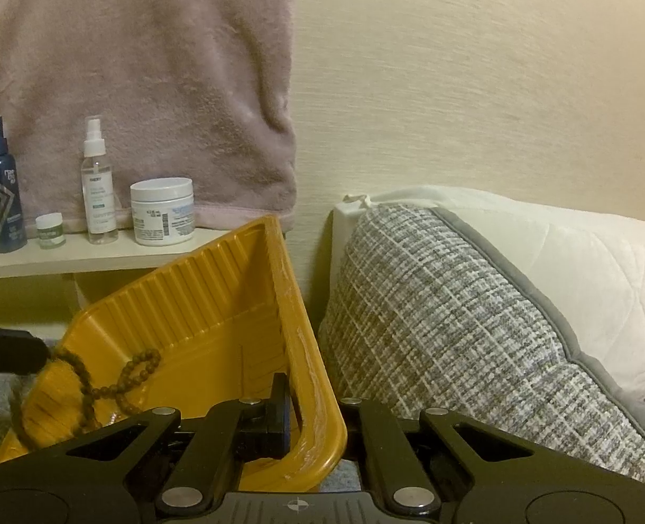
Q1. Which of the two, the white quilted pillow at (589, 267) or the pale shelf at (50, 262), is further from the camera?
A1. The white quilted pillow lies farther out.

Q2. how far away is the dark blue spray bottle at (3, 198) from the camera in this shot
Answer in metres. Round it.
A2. I'd say 0.31m.

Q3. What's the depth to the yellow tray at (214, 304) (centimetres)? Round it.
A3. Somewhere near 33cm.

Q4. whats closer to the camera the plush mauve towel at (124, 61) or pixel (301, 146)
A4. The plush mauve towel at (124, 61) is closer.

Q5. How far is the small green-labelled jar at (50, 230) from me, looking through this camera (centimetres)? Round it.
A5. Close to 34cm.

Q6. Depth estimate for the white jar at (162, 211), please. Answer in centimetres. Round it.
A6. 34cm or so.

